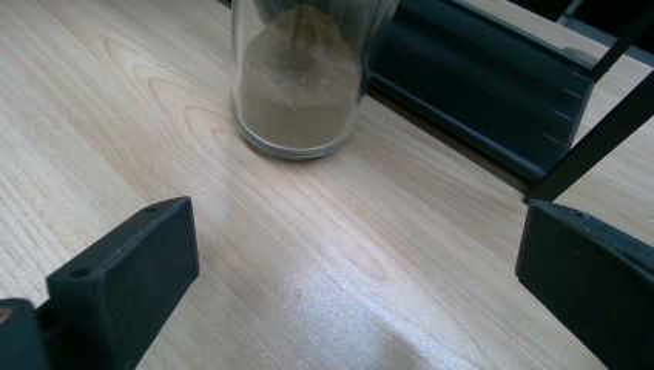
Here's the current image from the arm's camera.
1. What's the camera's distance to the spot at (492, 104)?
21.5 cm
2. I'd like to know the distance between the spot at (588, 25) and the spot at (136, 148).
188.9 cm
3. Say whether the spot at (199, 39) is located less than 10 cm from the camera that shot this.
nope
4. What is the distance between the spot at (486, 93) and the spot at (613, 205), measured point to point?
9.9 cm
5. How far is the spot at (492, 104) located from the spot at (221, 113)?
16.8 cm
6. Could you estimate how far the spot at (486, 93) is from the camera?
22.3 cm
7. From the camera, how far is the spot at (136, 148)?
14.3 cm
